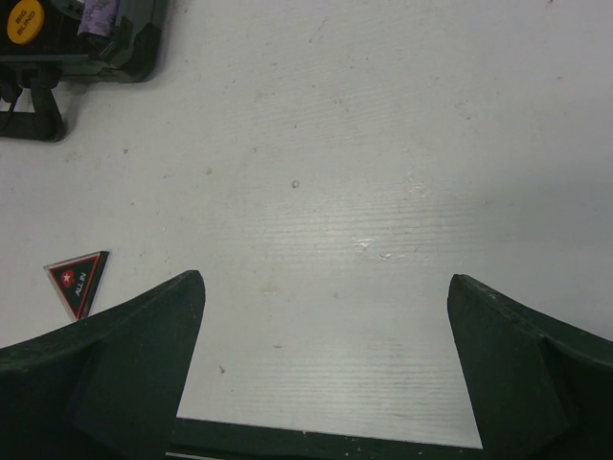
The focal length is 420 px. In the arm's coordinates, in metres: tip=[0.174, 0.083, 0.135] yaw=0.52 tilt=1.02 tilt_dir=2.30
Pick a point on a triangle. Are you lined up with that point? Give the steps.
Triangle: pixel (75, 273)
Going straight down, the gripper lands at: (395, 278)
Offset right in the picture ≈ -0.284 m
Offset up in the picture ≈ 0.003 m
Picture right, in the arm's axes = (cos(yaw), sin(yaw)) = (cos(0.52), sin(0.52)) = (0.868, 0.497)
Picture up, in the arm's axes = (-sin(yaw), cos(yaw)) = (-0.497, 0.868)
Move = offset right × picture right + offset up × picture up = -0.284 × (0.868, 0.497) + 0.003 × (-0.497, 0.868) = (-0.248, -0.139) m
Goal = tip + move = (0.174, 0.083) + (-0.248, -0.139) = (-0.074, -0.056) m
Length of the move = √((-0.248)² + (-0.139)²) = 0.284 m
Lined up (within 0.02 m)? 0.284 ≥ 0.02, so no
